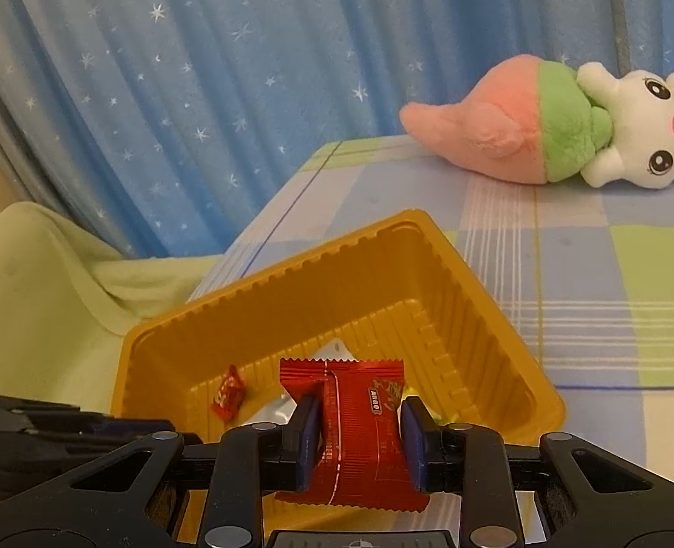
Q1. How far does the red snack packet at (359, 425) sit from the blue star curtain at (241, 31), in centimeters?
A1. 74 centimeters.

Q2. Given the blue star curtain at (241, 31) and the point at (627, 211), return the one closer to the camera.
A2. The point at (627, 211).

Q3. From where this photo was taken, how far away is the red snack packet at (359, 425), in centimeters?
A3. 13 centimeters.

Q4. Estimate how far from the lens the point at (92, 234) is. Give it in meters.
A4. 1.17 meters.

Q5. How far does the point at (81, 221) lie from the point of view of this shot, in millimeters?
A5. 1150 millimeters.

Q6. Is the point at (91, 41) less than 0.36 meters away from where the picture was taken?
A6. No.

